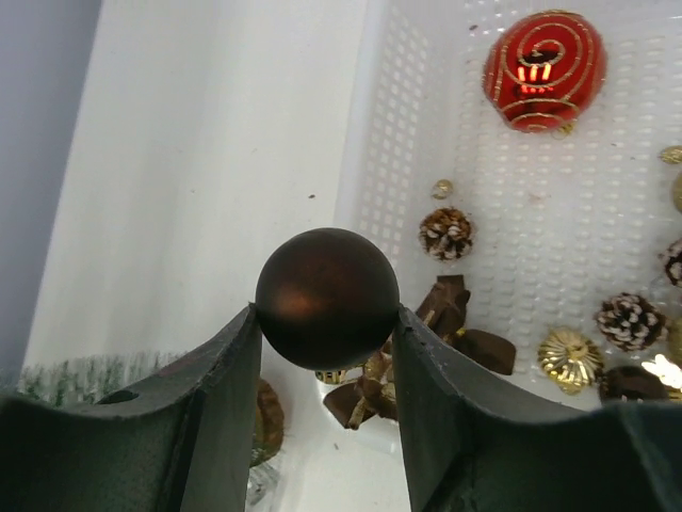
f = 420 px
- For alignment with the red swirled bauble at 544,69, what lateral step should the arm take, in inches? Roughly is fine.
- 5 in right
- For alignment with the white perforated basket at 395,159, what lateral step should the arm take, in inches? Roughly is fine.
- 2 in right
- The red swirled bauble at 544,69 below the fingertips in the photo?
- No
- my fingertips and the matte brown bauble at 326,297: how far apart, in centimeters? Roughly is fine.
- Approx. 3 cm
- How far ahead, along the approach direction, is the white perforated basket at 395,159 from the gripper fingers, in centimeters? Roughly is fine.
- Approx. 18 cm
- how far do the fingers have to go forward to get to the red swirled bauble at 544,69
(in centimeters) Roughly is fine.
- Approx. 18 cm
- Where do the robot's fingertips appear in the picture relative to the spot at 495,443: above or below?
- Above
